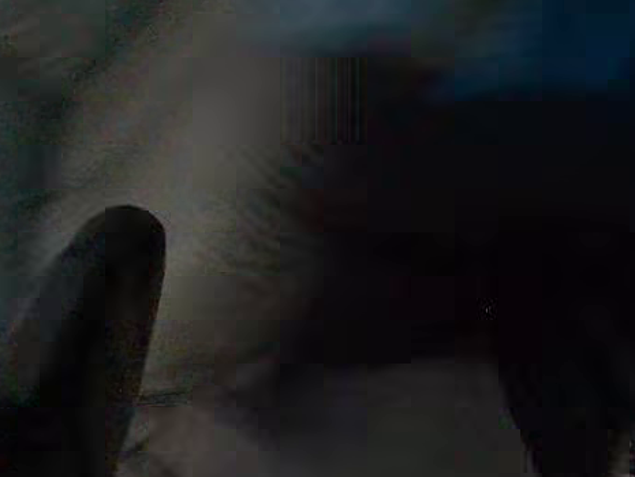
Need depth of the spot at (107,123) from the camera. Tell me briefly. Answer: Maybe 749 mm.
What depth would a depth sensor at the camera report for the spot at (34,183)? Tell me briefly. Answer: Maybe 805 mm.
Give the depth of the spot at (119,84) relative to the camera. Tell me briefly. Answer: Close to 775 mm.
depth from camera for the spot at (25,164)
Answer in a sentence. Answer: The spot at (25,164) sits about 812 mm away.
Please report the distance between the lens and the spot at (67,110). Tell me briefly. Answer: Maybe 891 mm.
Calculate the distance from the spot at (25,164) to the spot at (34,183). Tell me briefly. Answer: About 36 mm apart.
